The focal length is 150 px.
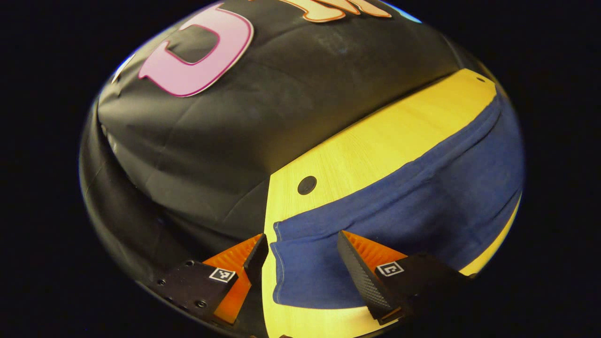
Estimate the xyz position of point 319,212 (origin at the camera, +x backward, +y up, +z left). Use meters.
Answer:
(-0.217, -0.070, -0.028)

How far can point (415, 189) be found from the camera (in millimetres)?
139

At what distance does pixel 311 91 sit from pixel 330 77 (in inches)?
2.19

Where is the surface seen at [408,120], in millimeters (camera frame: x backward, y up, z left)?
(-223, 114, -213)

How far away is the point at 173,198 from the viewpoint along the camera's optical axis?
0.43 meters

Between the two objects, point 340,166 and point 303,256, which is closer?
point 303,256

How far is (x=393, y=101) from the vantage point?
0.29m

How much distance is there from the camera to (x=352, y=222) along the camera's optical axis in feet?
0.55

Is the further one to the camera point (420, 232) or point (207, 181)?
point (207, 181)

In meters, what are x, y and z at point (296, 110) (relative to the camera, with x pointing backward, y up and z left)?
(-0.298, 0.150, 0.007)

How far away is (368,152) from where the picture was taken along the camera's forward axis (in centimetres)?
24.3

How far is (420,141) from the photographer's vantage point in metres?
0.18

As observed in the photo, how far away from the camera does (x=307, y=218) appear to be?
0.734 feet

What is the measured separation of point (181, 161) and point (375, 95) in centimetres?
55.7

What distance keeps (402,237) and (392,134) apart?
0.661 feet

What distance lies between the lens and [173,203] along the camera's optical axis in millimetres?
446

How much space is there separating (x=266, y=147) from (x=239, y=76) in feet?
0.67

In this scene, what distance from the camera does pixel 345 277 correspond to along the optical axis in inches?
4.69

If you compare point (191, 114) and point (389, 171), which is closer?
point (389, 171)

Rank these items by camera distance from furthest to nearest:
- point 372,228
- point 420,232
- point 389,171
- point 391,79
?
1. point 391,79
2. point 389,171
3. point 372,228
4. point 420,232

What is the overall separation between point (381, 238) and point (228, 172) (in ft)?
1.34

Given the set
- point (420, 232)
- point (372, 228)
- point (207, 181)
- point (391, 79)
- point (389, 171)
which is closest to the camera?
point (420, 232)

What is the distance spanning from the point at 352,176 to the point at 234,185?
14.17 inches
